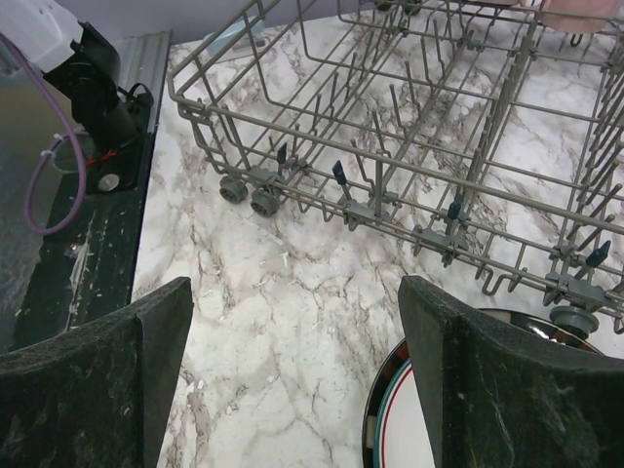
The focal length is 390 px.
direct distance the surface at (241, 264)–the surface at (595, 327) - 340 mm
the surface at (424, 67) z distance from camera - 542 mm
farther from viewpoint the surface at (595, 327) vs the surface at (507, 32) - the surface at (507, 32)
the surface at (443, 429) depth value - 103 mm
